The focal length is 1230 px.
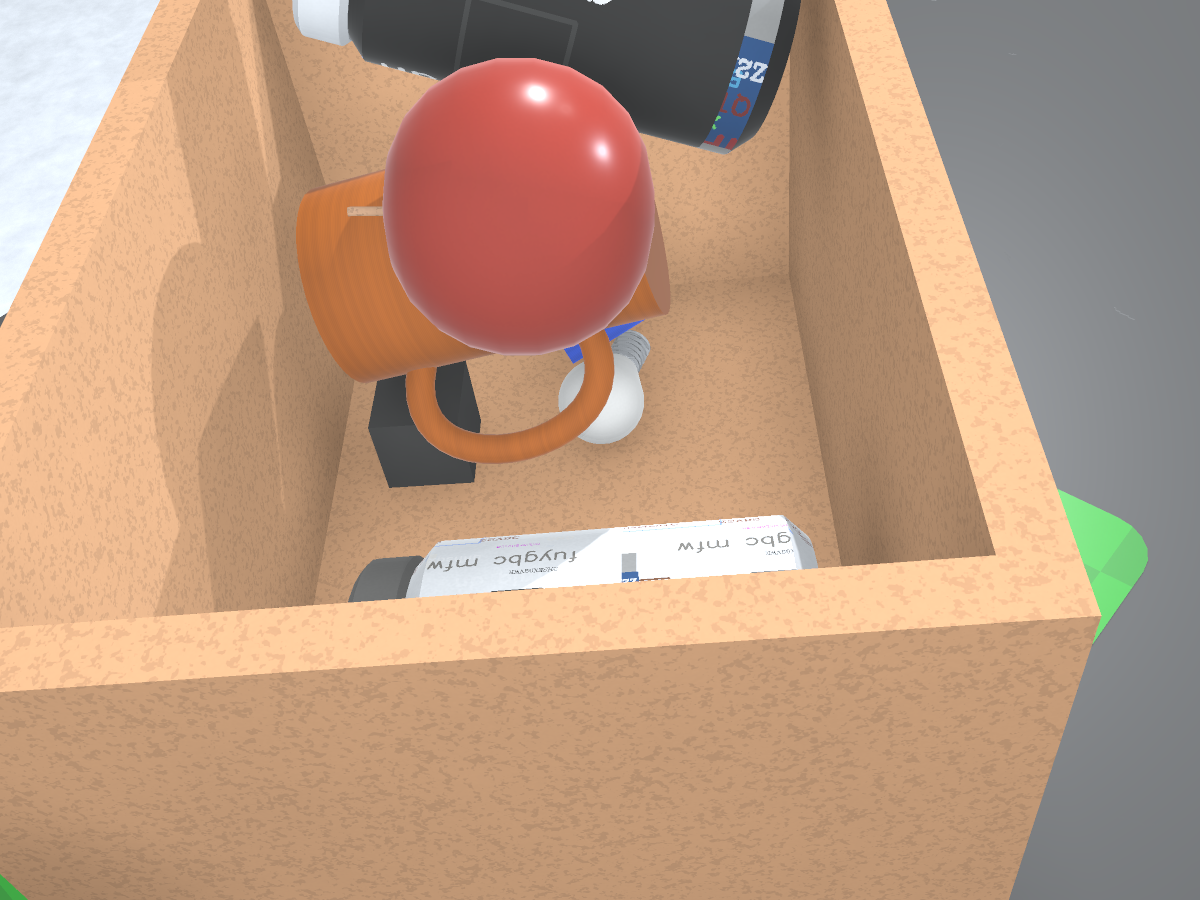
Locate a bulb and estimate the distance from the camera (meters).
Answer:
(623, 392), 0.427 meters

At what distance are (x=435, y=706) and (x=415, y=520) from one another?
237 millimetres

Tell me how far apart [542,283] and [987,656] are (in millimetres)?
151

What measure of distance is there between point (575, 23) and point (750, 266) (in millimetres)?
188

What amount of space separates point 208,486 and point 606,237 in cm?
12.7

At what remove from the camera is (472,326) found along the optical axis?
12.25 inches

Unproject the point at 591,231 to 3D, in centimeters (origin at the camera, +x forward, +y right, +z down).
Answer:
(29.7, -0.2, -5.3)

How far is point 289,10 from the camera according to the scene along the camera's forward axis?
41.5cm

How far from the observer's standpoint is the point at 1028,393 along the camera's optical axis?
0.45m

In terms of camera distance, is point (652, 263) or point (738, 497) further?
point (738, 497)

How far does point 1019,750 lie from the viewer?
0.689 feet

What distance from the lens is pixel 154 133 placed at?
31.3cm

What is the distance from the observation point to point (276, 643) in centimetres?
19.4

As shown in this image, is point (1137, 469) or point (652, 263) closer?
point (652, 263)

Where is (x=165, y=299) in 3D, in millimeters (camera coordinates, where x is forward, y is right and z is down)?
(311, -110, -38)

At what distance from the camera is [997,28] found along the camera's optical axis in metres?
0.62

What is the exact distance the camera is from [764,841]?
0.769 ft
